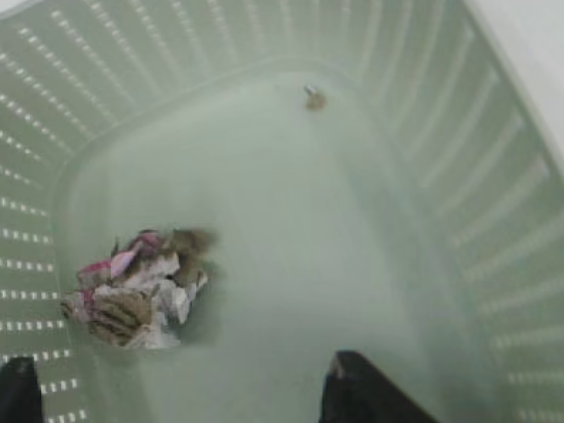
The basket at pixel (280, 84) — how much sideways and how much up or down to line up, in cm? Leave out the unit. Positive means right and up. 4.0, 1.7
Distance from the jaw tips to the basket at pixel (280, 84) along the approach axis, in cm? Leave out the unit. 14.6
